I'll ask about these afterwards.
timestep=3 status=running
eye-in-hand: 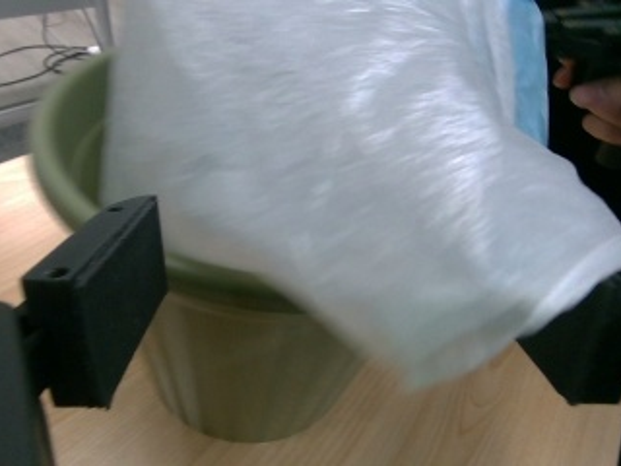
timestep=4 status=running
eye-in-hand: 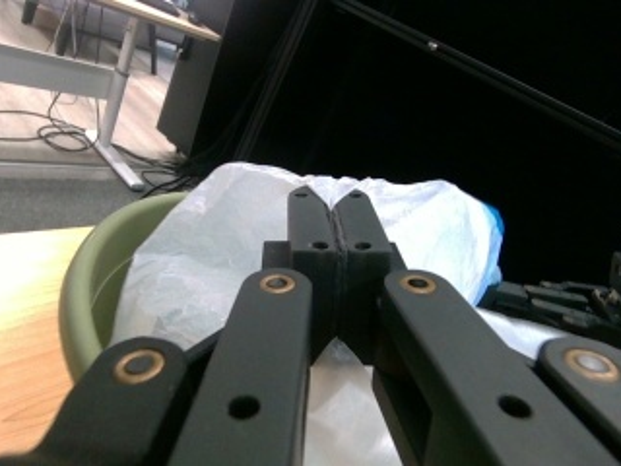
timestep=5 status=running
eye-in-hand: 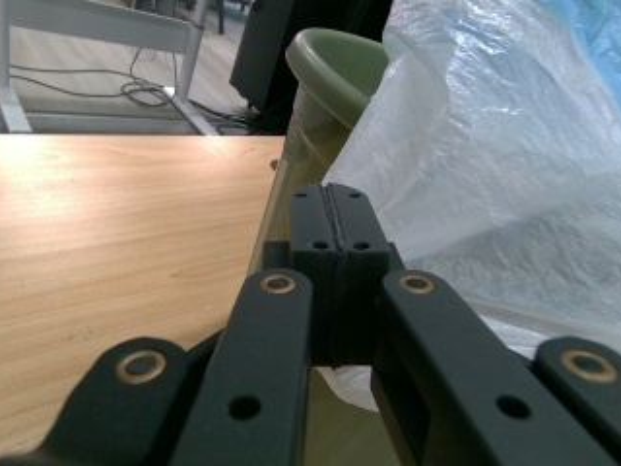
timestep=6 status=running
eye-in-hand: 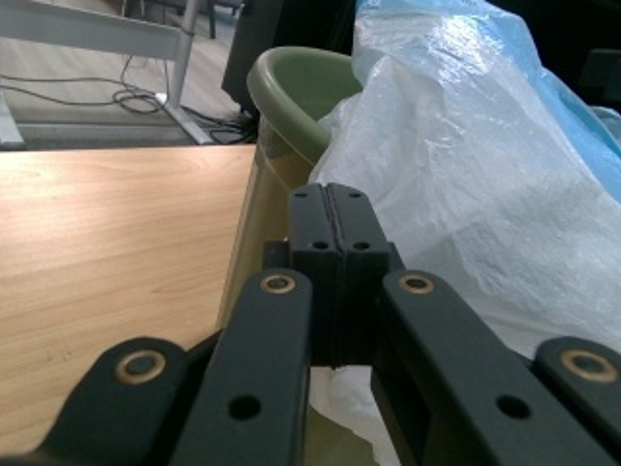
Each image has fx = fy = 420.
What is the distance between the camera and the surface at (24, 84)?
about 1750 mm

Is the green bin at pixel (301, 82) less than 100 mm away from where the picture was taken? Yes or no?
no

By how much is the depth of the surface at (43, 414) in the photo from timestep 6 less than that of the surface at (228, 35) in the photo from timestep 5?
3242 mm

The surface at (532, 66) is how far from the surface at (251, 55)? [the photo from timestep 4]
about 1002 mm

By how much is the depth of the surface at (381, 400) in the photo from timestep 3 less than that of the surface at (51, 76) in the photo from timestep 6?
1574 mm

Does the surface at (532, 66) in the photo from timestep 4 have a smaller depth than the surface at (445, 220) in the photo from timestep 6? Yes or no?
no

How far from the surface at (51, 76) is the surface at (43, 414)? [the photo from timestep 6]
about 2134 mm

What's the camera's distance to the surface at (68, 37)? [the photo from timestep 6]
about 1580 mm

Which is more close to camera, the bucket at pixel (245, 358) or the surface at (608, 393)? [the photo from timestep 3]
the surface at (608, 393)

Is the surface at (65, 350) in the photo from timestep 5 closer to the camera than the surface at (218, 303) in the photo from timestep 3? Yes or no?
no

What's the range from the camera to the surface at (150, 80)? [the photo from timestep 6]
about 2237 mm

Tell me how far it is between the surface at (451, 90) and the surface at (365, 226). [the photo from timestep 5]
about 79 mm

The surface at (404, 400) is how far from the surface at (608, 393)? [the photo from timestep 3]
about 258 mm

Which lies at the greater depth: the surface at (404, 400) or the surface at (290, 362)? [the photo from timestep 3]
the surface at (404, 400)

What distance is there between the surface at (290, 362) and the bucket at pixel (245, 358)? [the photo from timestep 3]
about 21 mm

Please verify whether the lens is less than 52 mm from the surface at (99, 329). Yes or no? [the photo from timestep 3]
no

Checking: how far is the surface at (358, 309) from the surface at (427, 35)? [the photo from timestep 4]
about 1287 mm

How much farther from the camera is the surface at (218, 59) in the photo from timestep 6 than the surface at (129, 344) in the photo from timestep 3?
2957 mm

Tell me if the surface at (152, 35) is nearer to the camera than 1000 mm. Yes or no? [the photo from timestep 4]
no

